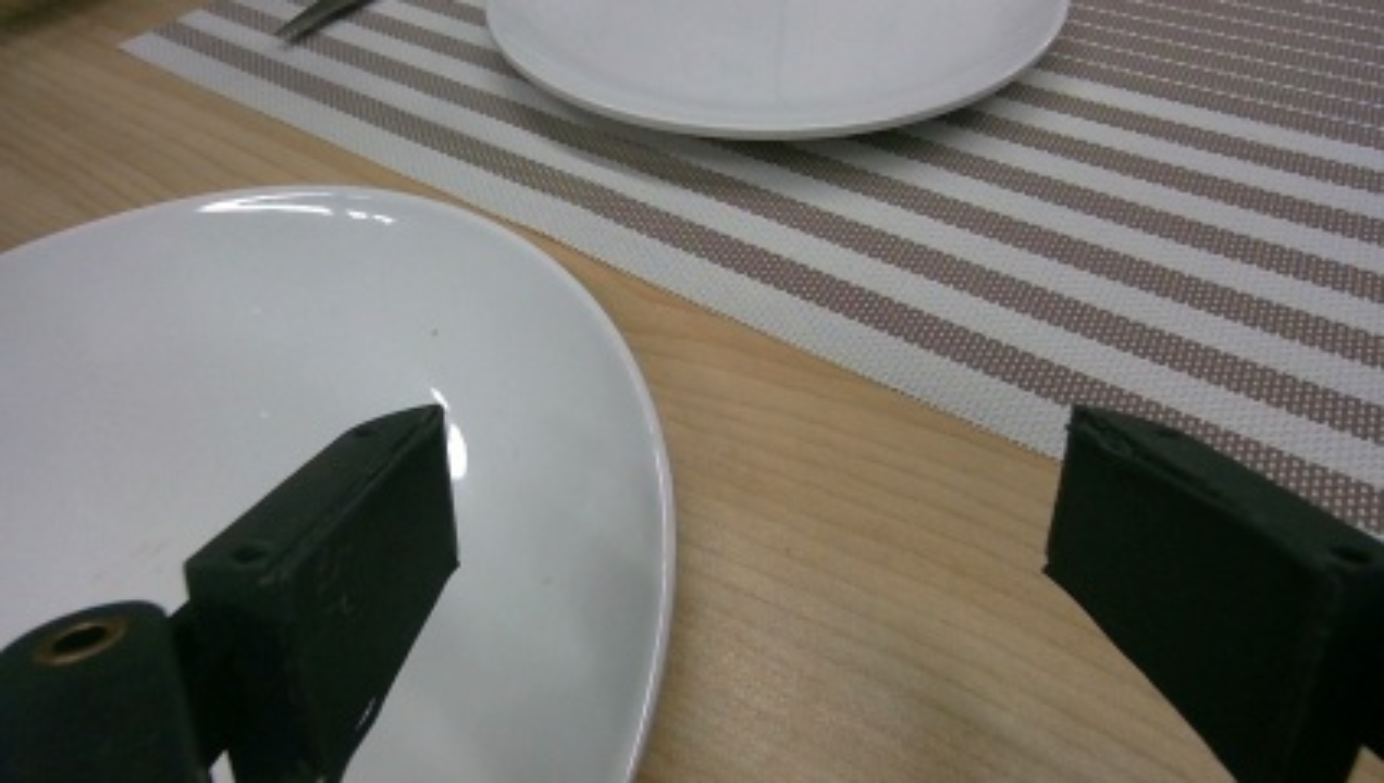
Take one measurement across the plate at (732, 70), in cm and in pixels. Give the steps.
Physical size ~ 14.9 cm
Edges: (520, 70), (1023, 70)
Size in pixels = 1023 - 520 = 503 px
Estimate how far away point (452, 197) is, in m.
0.213
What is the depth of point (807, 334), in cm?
17.3
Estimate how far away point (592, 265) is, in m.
0.192
